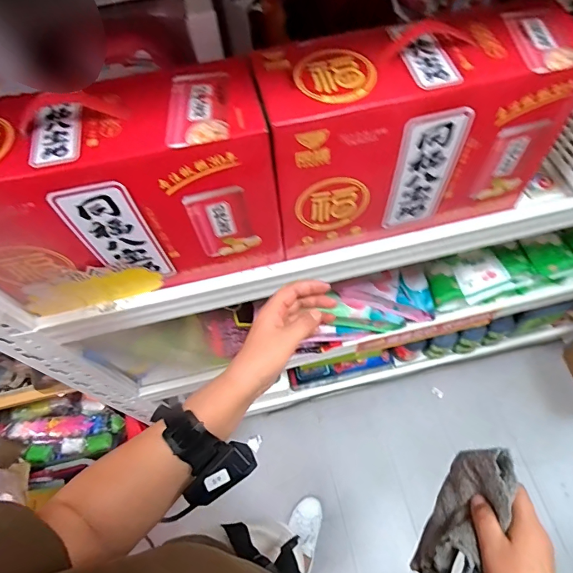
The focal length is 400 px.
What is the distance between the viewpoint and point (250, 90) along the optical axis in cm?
42.1

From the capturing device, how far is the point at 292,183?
0.467 m

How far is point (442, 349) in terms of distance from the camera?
1188mm

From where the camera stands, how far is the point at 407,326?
0.916 meters

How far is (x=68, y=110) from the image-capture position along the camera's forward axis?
1.393 ft

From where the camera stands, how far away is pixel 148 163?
0.403 metres

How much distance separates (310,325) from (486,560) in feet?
0.896

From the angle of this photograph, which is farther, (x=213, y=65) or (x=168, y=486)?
(x=213, y=65)

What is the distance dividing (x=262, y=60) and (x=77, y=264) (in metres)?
0.322

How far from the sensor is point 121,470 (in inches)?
14.30

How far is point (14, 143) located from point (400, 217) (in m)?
0.457

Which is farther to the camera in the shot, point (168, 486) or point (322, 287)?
point (322, 287)

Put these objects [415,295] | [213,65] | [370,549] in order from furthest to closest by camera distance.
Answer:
[370,549], [415,295], [213,65]

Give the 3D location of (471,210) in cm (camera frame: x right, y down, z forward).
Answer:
(27.3, -11.1, 59.1)

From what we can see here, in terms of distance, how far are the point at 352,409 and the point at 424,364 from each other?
0.901 ft

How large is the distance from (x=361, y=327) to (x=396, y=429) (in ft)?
1.886

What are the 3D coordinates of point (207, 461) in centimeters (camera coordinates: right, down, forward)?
(-7.7, 16.9, 38.8)

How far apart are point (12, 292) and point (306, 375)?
0.810m

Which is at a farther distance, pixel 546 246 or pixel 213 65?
pixel 546 246

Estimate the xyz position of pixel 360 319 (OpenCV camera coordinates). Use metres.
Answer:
(0.155, 0.070, 0.838)

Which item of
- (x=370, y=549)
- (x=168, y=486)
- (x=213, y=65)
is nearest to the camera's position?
(x=168, y=486)

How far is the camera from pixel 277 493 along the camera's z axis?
1213mm

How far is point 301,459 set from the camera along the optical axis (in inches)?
49.72
